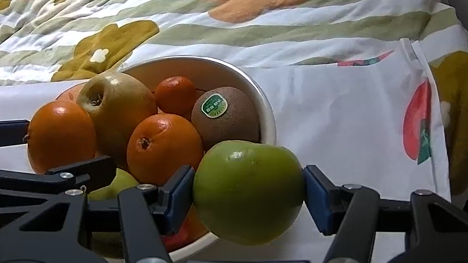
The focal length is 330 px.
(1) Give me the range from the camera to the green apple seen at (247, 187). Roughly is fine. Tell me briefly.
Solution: Looks like 12 centimeters.
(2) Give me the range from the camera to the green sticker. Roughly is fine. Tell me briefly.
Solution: Looks like 24 centimeters.
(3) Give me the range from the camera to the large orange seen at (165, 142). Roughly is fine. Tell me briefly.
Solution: Looks like 22 centimeters.
